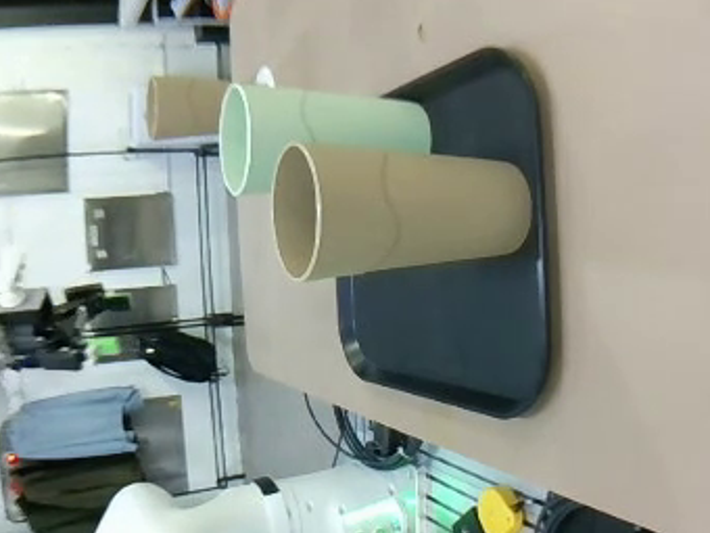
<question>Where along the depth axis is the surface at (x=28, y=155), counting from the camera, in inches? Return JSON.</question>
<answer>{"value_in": 158.3}</answer>
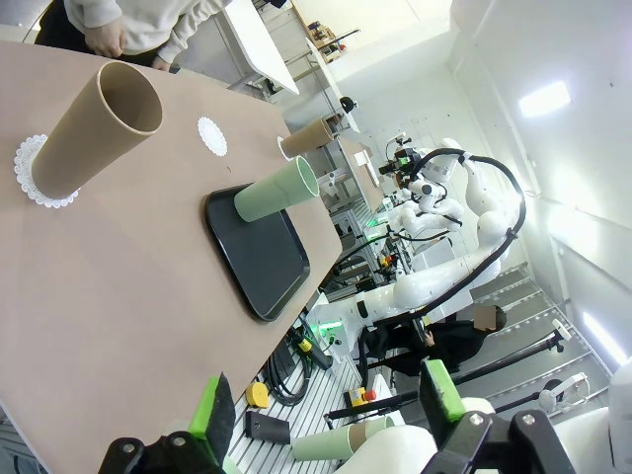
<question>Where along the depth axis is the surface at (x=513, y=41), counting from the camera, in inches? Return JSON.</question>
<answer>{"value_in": 108.3}</answer>
